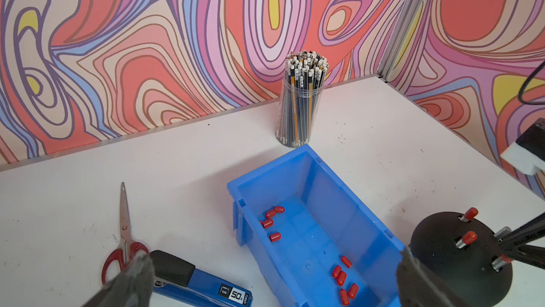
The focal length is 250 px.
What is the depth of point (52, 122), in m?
0.479
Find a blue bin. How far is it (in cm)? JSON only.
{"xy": [327, 227], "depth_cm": 42.5}
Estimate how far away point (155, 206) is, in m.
0.436
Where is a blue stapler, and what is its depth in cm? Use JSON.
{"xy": [183, 283], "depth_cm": 30.9}
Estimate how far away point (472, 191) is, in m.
0.523
